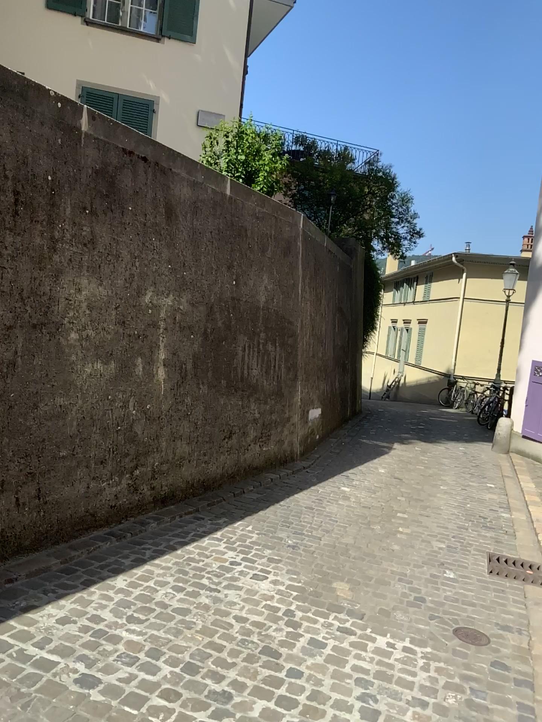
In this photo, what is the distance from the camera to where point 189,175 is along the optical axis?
4.69 metres

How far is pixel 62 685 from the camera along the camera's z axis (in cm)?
220

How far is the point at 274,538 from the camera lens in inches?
161

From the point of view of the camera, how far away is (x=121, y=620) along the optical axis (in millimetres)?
2717

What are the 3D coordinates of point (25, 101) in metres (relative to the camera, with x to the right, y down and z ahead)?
(-1.28, -1.33, 3.12)

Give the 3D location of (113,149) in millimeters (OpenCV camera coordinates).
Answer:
(-997, -1312, 3773)

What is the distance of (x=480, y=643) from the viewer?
9.88 feet

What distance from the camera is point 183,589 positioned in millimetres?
3125

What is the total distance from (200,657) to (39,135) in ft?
8.92

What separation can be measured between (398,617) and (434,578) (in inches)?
26.0

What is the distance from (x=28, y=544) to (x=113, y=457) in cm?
78

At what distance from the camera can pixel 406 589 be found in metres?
3.53

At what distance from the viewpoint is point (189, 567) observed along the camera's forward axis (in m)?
3.43

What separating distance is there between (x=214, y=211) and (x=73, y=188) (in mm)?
1649

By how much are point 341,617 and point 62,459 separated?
1776 mm

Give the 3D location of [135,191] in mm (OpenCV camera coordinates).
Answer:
(-909, -1113, 4012)

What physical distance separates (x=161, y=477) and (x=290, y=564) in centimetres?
122

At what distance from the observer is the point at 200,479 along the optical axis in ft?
15.9
